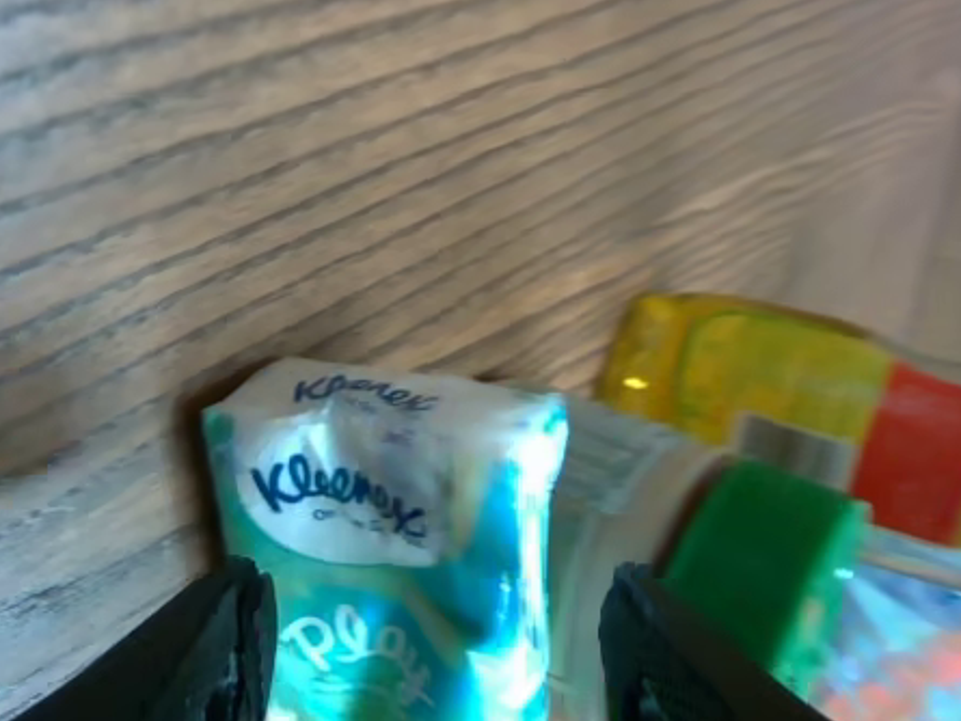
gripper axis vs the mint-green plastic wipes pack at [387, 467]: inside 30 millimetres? yes
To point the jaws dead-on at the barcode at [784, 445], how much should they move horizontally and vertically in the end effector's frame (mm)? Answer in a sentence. It's 100 millimetres right and 38 millimetres down in the gripper's frame.
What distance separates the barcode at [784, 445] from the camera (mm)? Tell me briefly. It's 195 millimetres away.
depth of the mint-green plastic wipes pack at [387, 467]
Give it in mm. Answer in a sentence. The camera is 96 millimetres from the mint-green plastic wipes pack at [387, 467].
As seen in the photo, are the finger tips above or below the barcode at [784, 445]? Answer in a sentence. In the photo, the finger tips are below the barcode at [784, 445].
